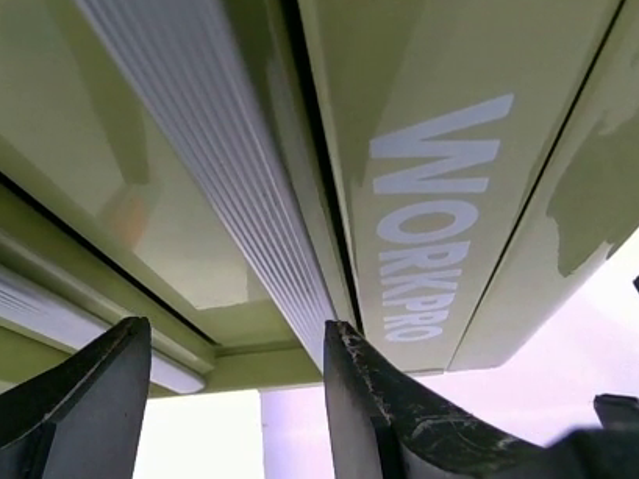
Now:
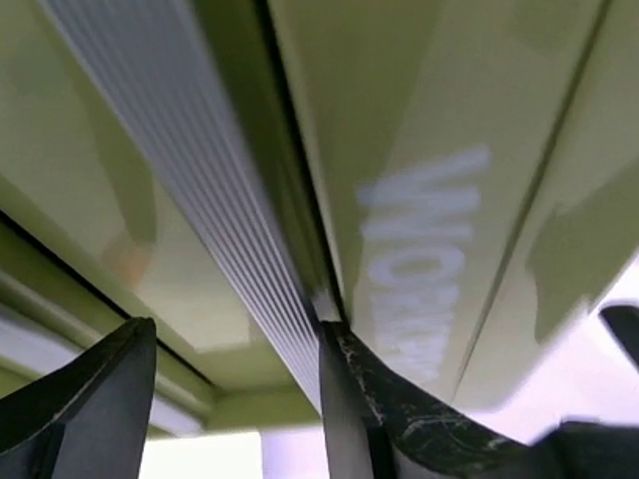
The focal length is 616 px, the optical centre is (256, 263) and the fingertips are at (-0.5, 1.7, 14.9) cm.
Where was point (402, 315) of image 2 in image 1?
[409, 271]
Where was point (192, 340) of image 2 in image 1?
[193, 299]
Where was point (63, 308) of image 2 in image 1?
[63, 268]
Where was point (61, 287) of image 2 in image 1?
[61, 247]
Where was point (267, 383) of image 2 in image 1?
[269, 340]
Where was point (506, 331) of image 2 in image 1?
[516, 287]
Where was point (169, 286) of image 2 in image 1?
[169, 245]
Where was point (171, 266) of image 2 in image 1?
[170, 224]
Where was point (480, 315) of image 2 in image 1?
[491, 272]
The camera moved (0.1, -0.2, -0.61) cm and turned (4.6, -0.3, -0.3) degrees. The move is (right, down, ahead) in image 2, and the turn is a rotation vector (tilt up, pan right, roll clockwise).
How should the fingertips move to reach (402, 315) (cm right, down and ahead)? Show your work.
Same point in image 1: (409, 271)
Lens distortion: small
Corrected for the turn = (409, 271) rotated by (-4.6, 0.3, 0.3) degrees = (413, 321)
Disparity in x = 413 - 402 = 11 px
Pixels from centre = 413 - 256 = 157 px
Depth = (focal length * move right - pixels from centre * move ahead) / disparity = (616 * 0.1 - 157 * (-0.61)) / 11 = (61.6 - (-95.77)) / 11 = 157.37 / 11 = 14.3 cm
Right of the camera = (x - centre x) * depth / focal length = (402 - 256) * 14.3 / 616 = 3.4 cm
Down from the camera = (y - centre y) * depth / focal length = (315 - 263) * 14.3 / 616 = 1.2 cm
From the fingertips = (right, down, depth) - fingertips = (3.4, 1.2, 14.3) - (-0.5, 1.7, 14.9) = (3.9, -0.5, -0.6) cm
Between the fingers? maybe
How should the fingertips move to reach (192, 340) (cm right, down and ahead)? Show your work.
Same point in image 1: (193, 299)
Lens distortion: small
Corrected for the turn = (193, 299) rotated by (-4.6, 0.3, 0.3) degrees = (195, 349)
Disparity in y = 349 - 340 = 9 px, too small to triangulate
Depth by eye ~ 19.4 cm
Right of the camera = (x - centre x) * depth / focal length = (192 - 256) * 19.4 / 616 = -2.0 cm
Down from the camera = (y - centre y) * depth / focal length = (340 - 263) * 19.4 / 616 = 2.4 cm
From the fingertips = (right, down, depth) - fingertips = (-2.0, 2.4, 19.4) - (-0.5, 1.7, 14.9) = (-1.5, 0.7, 4.5) cm
Between the fingers? no
